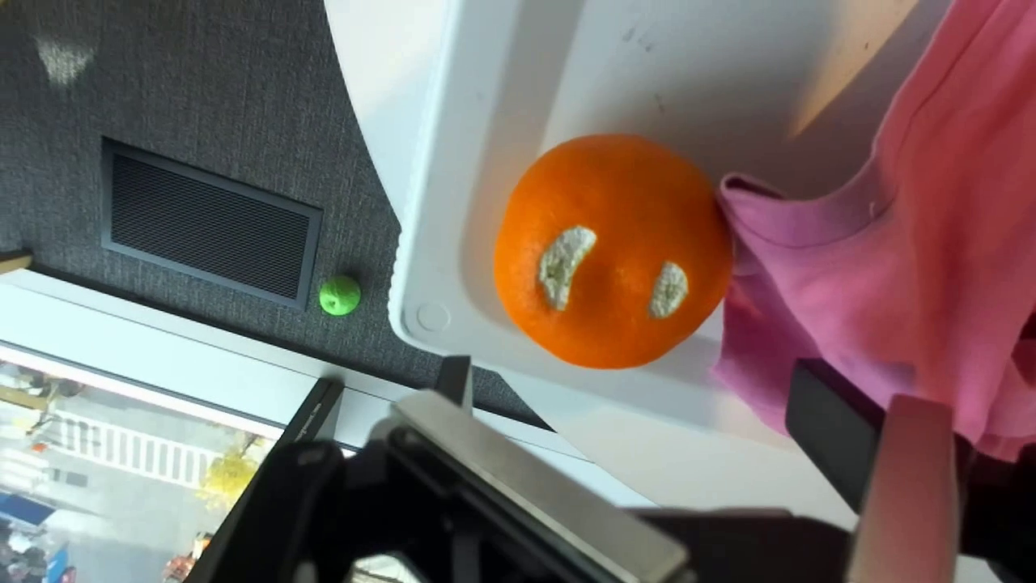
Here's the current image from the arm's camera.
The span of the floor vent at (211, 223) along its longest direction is 448 mm.
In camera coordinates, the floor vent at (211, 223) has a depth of 1217 mm.
